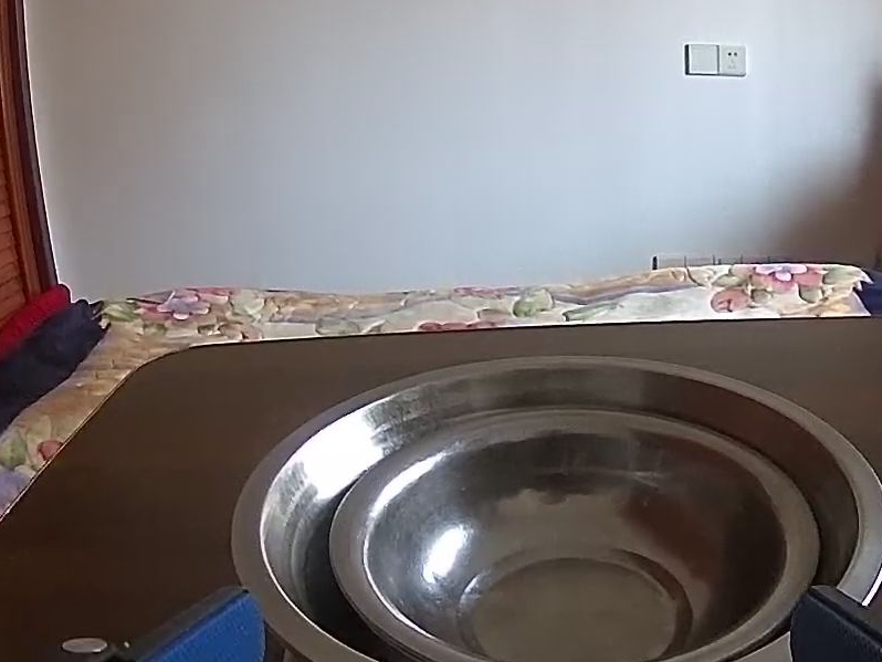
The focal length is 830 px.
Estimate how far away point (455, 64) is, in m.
2.053
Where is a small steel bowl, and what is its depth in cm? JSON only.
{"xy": [577, 547], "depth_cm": 26.8}
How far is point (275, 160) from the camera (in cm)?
210.9
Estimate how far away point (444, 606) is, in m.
0.246
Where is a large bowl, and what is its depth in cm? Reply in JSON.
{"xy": [289, 503], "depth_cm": 23.7}
